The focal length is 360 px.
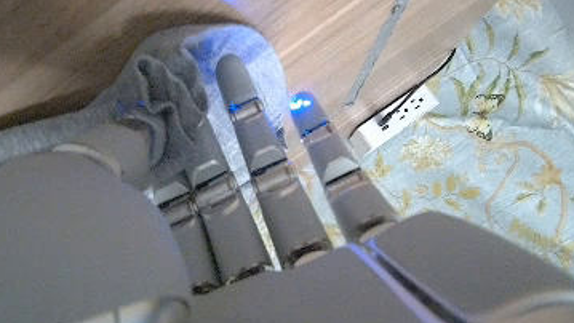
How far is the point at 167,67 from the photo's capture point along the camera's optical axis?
13.2 centimetres

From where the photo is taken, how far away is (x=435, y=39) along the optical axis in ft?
1.575

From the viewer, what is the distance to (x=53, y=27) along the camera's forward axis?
103 millimetres

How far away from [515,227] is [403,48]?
1.556 ft

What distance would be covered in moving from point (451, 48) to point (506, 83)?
21.9 cm

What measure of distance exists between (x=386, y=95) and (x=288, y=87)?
13.26 inches

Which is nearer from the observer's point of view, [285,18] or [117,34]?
[117,34]

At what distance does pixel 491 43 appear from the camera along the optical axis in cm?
74.7

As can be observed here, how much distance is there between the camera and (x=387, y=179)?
743 millimetres

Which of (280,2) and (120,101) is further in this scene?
(280,2)

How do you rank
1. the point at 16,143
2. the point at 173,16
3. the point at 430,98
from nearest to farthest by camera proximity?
the point at 16,143 < the point at 173,16 < the point at 430,98

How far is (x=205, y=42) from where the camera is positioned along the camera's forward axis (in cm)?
15.2

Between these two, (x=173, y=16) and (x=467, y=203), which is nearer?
(x=173, y=16)

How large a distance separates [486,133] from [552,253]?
0.725 feet

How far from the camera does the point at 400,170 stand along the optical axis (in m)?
0.750

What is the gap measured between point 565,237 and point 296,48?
2.309 feet

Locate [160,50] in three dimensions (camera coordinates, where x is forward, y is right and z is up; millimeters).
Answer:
(136, -50, 40)

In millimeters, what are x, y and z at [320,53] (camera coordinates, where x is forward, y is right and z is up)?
(275, 21, 71)

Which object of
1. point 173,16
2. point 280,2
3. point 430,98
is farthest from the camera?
point 430,98

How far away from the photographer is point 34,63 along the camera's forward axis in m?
0.108

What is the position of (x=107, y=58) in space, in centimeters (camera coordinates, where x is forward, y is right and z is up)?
(13.0, -6.9, 3.7)

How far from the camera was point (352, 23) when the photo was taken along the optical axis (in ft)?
0.870

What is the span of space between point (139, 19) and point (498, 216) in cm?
75.6
